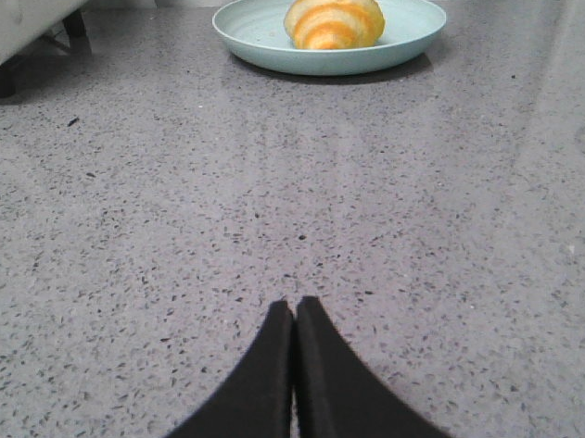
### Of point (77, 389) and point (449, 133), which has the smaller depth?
Point (77, 389).

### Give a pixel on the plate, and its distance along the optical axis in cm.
(256, 34), 43.6 centimetres

